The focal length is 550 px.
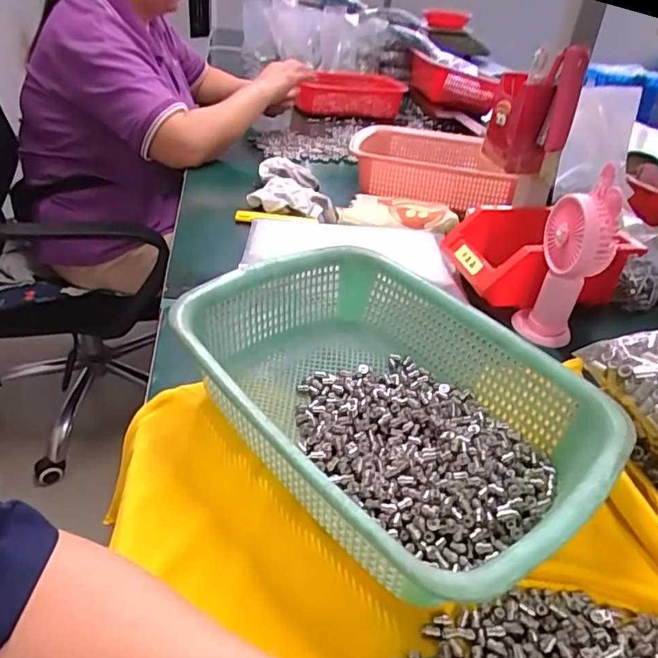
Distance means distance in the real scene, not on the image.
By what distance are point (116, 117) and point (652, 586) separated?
0.986 m

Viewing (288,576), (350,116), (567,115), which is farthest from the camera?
(350,116)

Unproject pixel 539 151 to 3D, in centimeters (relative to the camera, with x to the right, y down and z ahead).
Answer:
(24.0, -20.3, 62.8)

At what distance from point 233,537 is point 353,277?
10.24 inches

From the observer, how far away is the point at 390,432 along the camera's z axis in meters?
0.410

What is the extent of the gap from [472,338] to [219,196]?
0.686 m

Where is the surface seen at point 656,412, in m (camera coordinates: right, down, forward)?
(0.216, 0.055, 0.360)

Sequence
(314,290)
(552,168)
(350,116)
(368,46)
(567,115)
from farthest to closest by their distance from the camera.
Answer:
1. (368,46)
2. (350,116)
3. (552,168)
4. (567,115)
5. (314,290)

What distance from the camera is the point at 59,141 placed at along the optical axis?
1.021 meters

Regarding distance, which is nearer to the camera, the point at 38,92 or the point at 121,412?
the point at 38,92

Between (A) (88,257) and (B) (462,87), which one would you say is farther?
(B) (462,87)

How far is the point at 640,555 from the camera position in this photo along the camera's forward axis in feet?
1.137

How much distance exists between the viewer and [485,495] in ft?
1.185

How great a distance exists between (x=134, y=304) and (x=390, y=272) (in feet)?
2.609

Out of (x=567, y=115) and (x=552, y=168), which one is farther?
(x=552, y=168)

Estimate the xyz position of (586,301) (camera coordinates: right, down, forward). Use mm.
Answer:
(287, -30, 610)

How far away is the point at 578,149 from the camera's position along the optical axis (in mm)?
755

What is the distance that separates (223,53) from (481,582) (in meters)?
2.251

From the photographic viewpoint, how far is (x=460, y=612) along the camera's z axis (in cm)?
31.2

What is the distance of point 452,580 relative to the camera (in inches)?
10.12

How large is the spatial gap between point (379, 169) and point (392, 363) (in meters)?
0.433

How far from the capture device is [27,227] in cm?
95.5

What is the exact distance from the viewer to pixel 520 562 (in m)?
0.268
